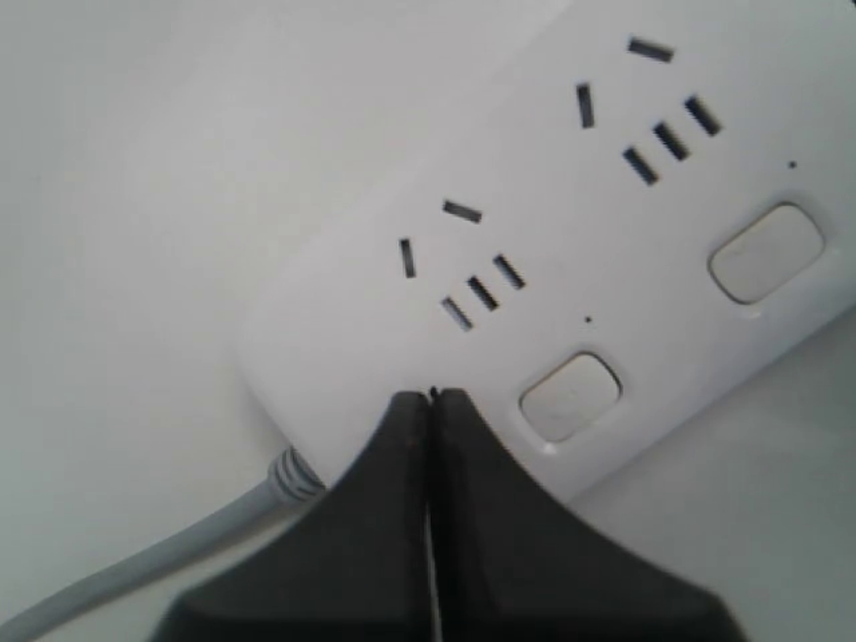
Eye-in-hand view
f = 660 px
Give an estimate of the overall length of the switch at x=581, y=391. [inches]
0.7 in.
